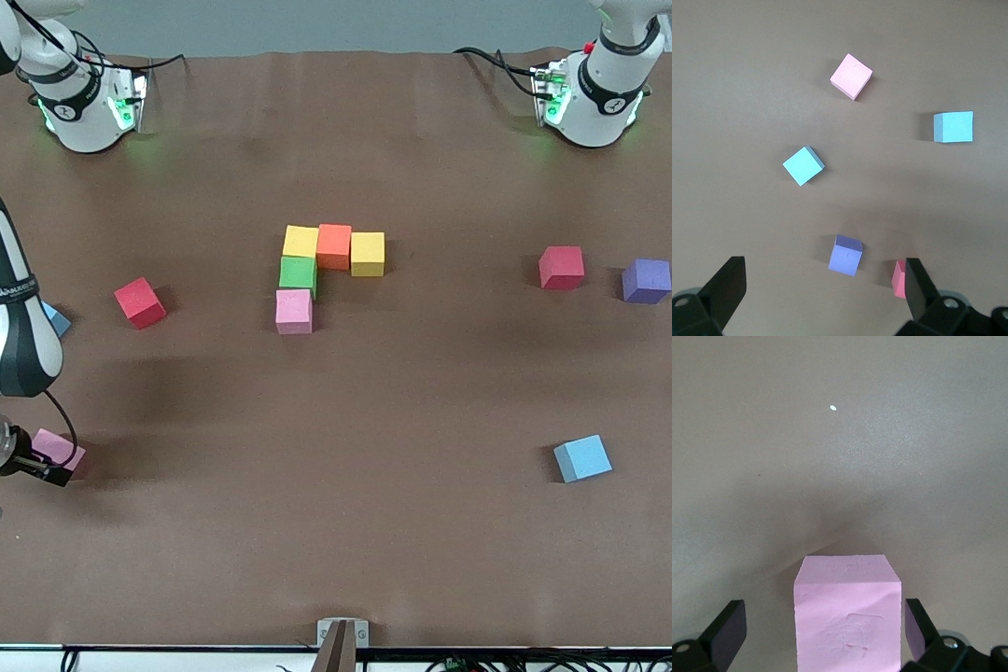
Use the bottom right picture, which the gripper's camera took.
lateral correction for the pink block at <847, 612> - right
